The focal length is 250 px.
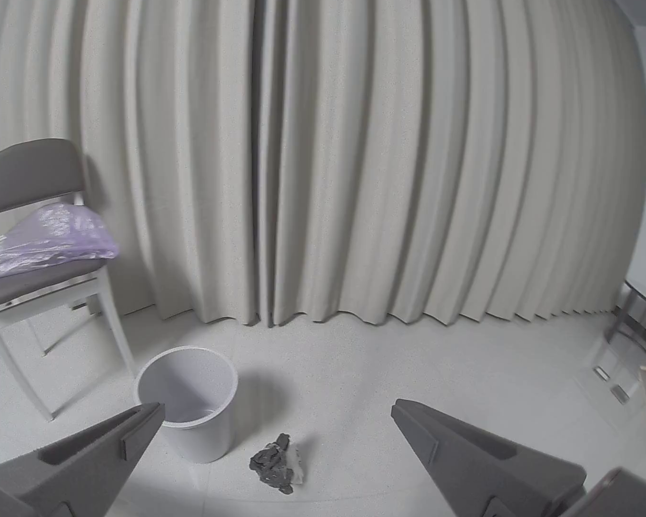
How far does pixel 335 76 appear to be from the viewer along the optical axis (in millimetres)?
741

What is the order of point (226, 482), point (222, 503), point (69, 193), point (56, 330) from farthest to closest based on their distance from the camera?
point (56, 330) → point (69, 193) → point (226, 482) → point (222, 503)

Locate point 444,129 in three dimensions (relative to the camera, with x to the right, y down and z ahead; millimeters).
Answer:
(468, -484, 852)

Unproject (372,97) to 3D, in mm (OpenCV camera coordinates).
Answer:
(193, -571, 808)

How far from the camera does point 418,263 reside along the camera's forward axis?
1032 mm

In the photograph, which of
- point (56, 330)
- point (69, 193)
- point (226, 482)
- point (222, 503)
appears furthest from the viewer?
point (56, 330)

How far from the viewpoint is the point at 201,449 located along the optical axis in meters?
0.397

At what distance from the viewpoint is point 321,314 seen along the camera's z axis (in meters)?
1.052

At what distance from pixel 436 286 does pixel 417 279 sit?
0.489 feet

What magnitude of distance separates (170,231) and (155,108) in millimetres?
468

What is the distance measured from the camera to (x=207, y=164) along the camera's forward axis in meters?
0.770

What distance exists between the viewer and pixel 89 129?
0.593 m

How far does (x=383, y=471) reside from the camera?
50.1cm

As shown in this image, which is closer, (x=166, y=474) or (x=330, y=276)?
(x=166, y=474)

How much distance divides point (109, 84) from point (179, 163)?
0.431 metres

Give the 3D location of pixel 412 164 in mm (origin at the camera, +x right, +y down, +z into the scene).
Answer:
(324, -334, 858)

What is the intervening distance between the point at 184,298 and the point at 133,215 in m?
0.432

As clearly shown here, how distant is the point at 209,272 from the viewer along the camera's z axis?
894 millimetres

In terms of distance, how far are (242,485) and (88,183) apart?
43.60 inches

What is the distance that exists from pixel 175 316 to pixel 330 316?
723mm

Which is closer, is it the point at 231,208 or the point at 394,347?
the point at 231,208

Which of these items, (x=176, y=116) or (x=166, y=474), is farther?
(x=176, y=116)

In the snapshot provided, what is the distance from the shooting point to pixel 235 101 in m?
0.697
